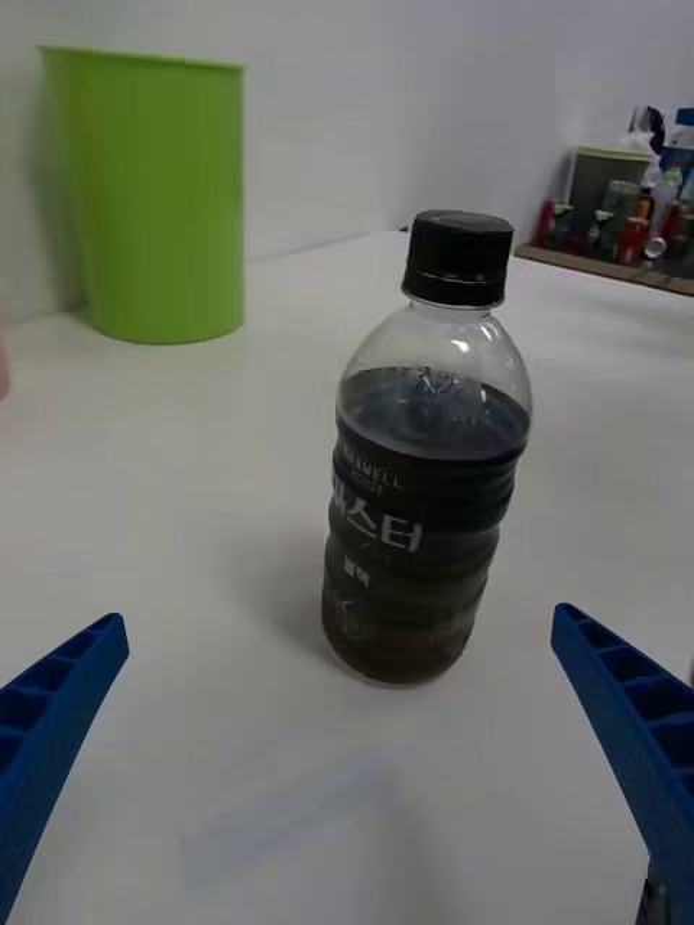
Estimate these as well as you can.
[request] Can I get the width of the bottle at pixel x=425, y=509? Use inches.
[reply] It measures about 2.5 inches.
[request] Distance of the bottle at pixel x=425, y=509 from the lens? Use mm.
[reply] Somewhere near 187 millimeters.
